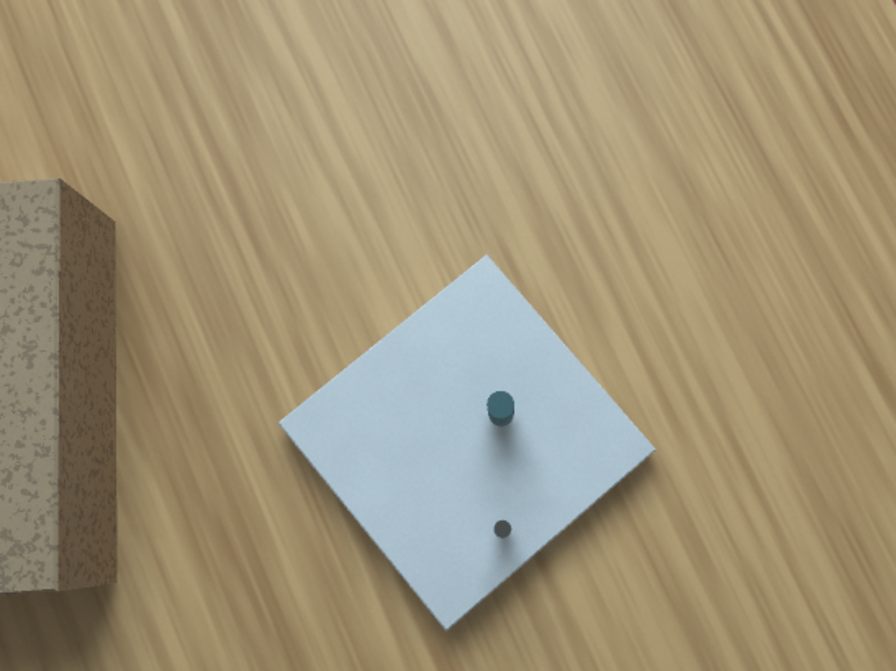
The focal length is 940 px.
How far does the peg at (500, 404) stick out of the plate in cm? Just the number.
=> 2.0
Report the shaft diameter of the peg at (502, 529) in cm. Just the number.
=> 0.4
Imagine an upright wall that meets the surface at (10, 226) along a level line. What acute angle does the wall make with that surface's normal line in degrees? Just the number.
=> 0
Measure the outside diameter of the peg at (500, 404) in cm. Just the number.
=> 0.7
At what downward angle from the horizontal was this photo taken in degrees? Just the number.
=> 78
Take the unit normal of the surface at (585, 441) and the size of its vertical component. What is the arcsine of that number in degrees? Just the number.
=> 90
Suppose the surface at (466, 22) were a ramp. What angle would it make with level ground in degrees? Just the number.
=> 0
